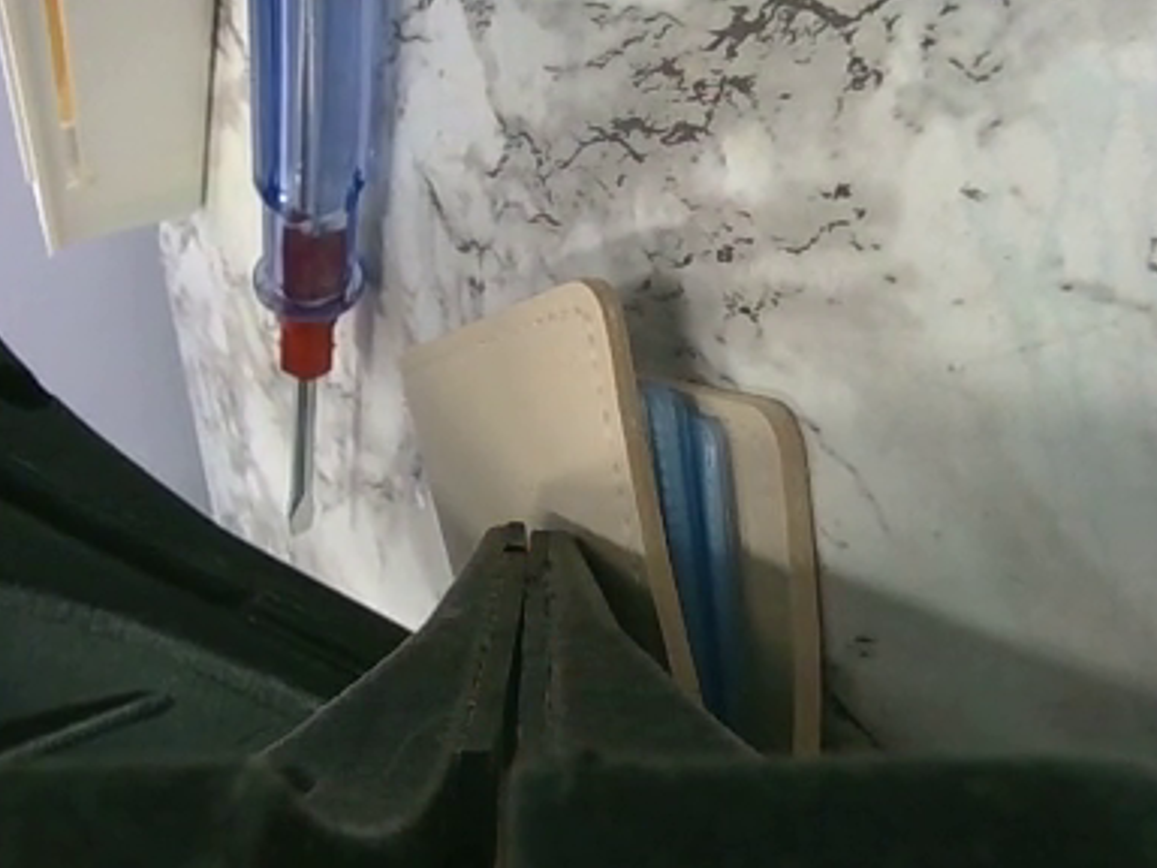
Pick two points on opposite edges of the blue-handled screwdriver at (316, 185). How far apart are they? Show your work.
Real size ~ 2.3 cm
Opposite edges: (257, 185), (375, 185)
Size in pixels = 375 - 257 = 118 px
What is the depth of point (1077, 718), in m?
0.093
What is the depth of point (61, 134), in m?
0.389
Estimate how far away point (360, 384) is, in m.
0.292
